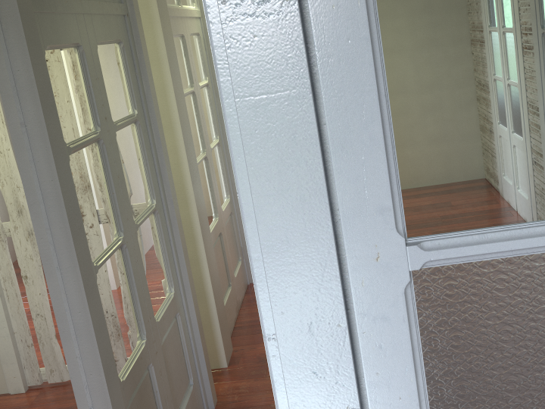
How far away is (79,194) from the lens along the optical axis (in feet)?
12.8

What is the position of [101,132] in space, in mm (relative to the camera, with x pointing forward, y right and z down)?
(2645, -672, -285)

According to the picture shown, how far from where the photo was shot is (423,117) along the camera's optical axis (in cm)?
82

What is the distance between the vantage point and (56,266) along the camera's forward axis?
2.20m

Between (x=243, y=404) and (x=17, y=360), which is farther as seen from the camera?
(x=17, y=360)

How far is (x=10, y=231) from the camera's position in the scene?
13.2ft

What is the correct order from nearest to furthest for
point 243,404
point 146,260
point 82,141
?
point 82,141, point 243,404, point 146,260

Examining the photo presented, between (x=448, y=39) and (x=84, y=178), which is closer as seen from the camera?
(x=448, y=39)

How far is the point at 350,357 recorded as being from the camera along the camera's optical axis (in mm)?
882

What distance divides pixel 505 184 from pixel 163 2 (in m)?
3.19

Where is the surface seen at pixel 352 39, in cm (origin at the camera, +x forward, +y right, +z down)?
(78, 9, -20)

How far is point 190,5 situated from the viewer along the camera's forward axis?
4737 mm

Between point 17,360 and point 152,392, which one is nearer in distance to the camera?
point 152,392

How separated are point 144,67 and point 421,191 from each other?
258 cm

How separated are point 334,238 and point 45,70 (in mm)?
1571

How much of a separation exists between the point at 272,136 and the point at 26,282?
364 centimetres

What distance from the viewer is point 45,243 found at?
2190 mm

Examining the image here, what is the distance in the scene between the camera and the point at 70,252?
2.19 meters

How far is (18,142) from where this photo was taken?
82.9 inches

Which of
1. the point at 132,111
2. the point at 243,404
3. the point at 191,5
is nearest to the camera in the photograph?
the point at 132,111

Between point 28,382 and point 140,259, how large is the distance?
6.11ft

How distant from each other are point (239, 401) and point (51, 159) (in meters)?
2.05

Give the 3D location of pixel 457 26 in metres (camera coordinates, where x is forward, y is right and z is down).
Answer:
(0.78, 0.22, -0.21)
